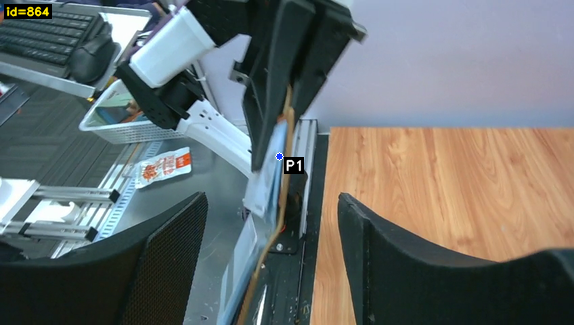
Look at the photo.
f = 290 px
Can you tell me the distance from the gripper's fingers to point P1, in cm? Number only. 4.2
